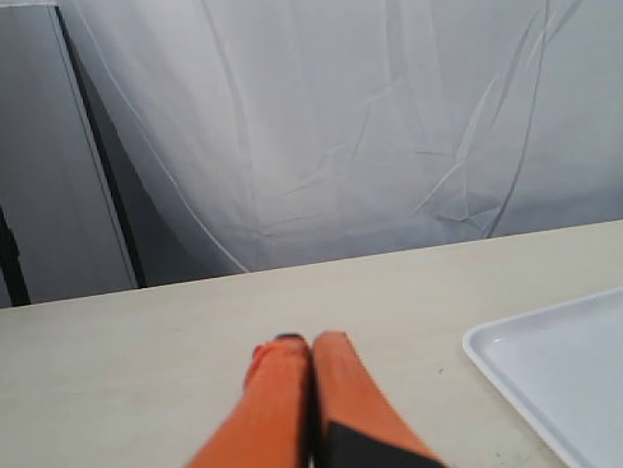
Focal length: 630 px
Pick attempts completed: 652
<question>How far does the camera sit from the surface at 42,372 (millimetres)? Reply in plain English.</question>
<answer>Around 599 mm.</answer>
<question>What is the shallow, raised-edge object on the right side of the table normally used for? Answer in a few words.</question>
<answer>Holding or carrying items</answer>
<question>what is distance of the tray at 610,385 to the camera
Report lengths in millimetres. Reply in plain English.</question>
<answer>Somewhere near 468 mm.</answer>
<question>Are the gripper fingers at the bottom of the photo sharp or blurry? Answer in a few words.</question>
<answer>Blurry, out of focus</answer>
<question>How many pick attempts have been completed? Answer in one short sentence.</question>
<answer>652 pick attempts have been completed.</answer>
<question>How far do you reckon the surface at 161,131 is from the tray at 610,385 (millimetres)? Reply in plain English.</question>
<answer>Estimated: 543 mm.</answer>
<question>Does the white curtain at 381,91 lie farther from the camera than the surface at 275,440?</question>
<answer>Yes</answer>
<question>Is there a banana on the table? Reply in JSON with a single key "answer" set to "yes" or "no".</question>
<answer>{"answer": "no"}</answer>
